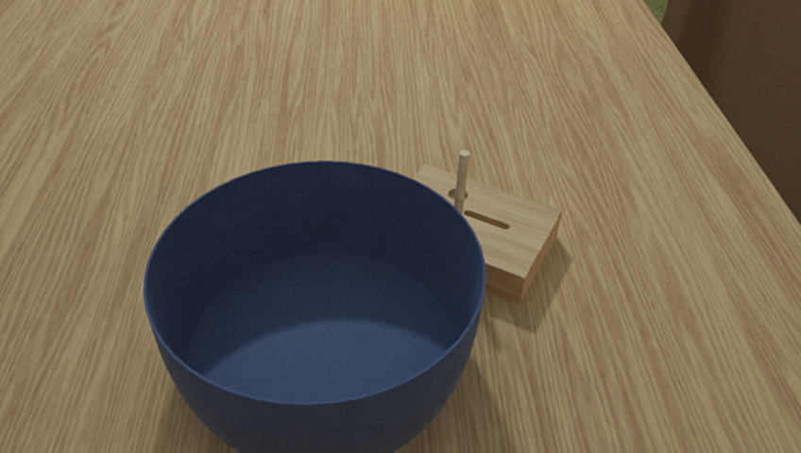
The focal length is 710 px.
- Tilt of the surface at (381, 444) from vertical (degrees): 10
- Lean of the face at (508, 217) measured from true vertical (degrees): 90
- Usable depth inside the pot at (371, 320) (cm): 7.7
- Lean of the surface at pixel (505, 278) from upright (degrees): 0
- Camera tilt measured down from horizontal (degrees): 42
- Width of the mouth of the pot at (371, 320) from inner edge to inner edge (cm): 19.2
